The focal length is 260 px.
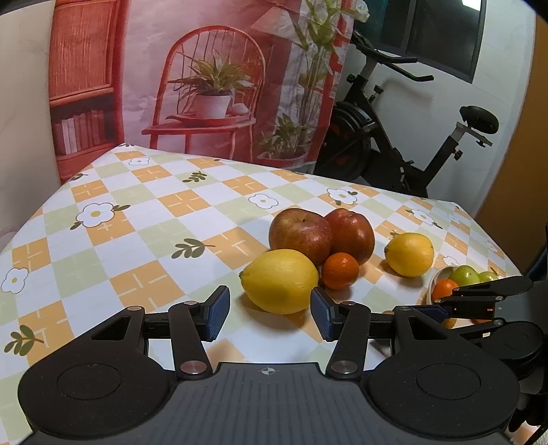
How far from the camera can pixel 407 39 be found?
113.3cm

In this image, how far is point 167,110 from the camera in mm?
692

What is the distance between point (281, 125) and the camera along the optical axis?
107.5 cm

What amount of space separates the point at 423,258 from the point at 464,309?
3.79 inches

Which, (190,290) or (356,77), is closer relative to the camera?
(190,290)

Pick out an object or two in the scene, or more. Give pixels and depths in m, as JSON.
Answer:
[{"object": "checked flower tablecloth", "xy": [137, 223], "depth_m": 0.284}, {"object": "exercise bike", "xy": [374, 126], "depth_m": 1.192}, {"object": "printed backdrop", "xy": [206, 86], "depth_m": 0.726}]

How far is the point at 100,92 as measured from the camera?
499 mm

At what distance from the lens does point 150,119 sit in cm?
66.8

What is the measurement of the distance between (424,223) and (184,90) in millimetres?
753

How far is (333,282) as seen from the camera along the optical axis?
24.1 centimetres

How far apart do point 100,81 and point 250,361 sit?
723 mm

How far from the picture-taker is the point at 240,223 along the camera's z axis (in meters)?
0.324

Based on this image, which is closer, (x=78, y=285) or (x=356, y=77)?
(x=78, y=285)

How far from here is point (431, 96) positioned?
3.631ft

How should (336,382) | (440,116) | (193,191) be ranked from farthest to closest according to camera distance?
(440,116) → (193,191) → (336,382)

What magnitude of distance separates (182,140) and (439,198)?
1.418 metres

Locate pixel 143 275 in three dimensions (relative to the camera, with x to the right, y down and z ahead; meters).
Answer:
(-0.121, 0.043, 0.225)

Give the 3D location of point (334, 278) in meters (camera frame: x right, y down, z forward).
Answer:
(0.063, 0.045, 0.240)
